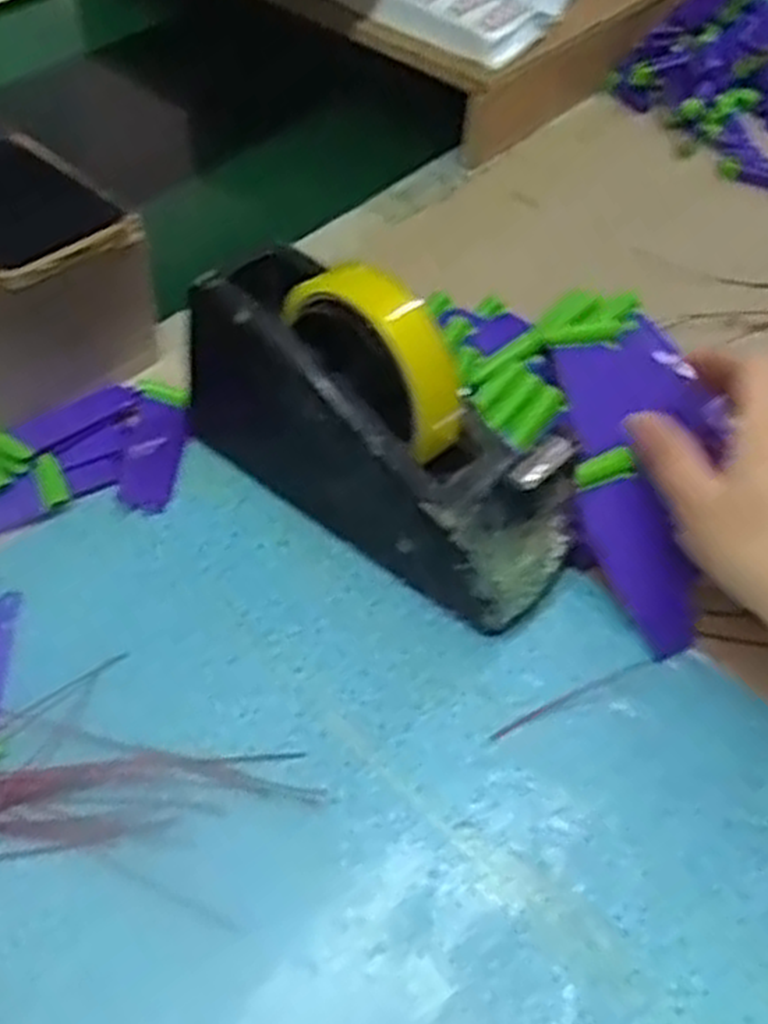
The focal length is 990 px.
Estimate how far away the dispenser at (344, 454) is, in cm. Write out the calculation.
Edges: (191, 287), (568, 558)
Physical size ≈ 20.0 cm
Apparent size = sqrt((568 - 191)^2 + (558 - 287)^2) = 464 px
Distance = focal length * physical size / apparent size = 990 * 20.0 / 464 = 42.7 cm
